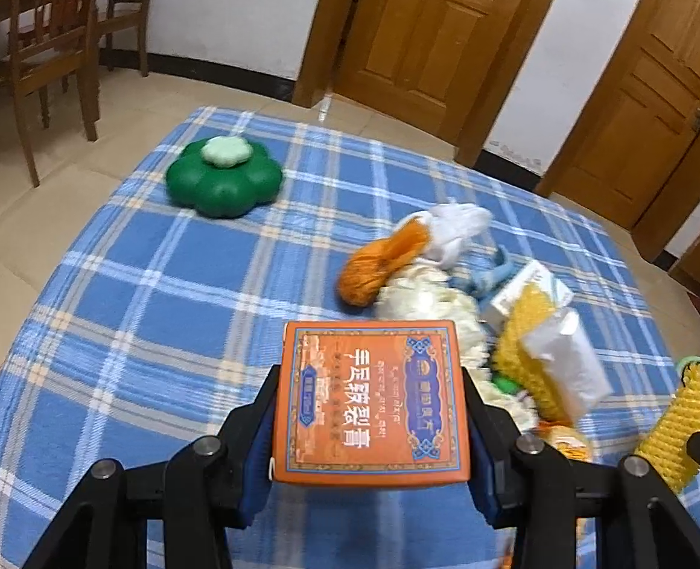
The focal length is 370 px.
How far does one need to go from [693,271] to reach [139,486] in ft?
9.178

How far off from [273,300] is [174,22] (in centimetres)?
216.2

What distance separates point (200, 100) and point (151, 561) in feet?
6.354

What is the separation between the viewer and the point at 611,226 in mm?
1871

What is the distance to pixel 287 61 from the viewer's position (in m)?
1.610

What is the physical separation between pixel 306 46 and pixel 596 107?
1433 millimetres

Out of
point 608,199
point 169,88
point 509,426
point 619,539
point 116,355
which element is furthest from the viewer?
point 608,199

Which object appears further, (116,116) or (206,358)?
(116,116)

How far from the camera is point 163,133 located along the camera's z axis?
1342 mm

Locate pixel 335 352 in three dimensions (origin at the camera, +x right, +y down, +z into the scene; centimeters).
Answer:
(-0.4, 1.7, 9.2)

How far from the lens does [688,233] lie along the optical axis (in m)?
1.540

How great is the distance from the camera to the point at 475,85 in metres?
1.626

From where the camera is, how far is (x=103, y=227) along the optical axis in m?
0.226

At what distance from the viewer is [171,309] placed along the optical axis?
203 millimetres

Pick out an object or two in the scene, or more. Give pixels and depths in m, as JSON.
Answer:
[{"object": "green flower-shaped container", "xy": [224, 176], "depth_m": 0.255}, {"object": "blue plaid table", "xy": [136, 315], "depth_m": 0.193}, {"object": "orange bag", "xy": [372, 273], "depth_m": 0.227}, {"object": "orange box", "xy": [372, 398], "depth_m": 0.086}]

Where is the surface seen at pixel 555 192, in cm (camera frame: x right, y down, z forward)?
(120.2, -54.4, 189.6)

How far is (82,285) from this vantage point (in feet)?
0.632

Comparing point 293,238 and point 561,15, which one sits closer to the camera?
point 293,238
